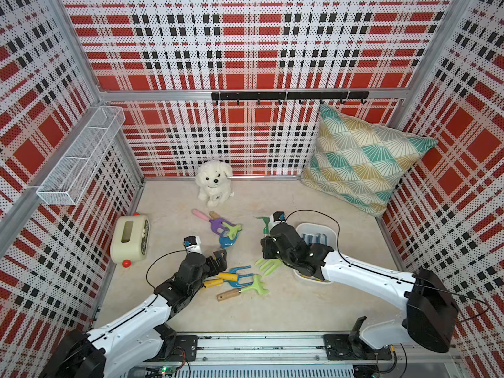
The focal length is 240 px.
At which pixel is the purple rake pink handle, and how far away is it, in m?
(218, 227), 1.038 m
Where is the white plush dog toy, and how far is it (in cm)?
(212, 178), 98.8 cm
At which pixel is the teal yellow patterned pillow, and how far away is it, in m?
(356, 163), 0.937 m
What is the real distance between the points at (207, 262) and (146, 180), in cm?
70.6
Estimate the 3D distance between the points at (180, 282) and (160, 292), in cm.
5.6
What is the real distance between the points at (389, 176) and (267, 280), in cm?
60.6
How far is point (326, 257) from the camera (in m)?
0.573
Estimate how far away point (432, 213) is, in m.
0.834
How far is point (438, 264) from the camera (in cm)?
81.4
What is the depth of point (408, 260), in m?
0.963
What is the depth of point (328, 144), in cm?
98.3
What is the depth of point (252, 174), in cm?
129.7
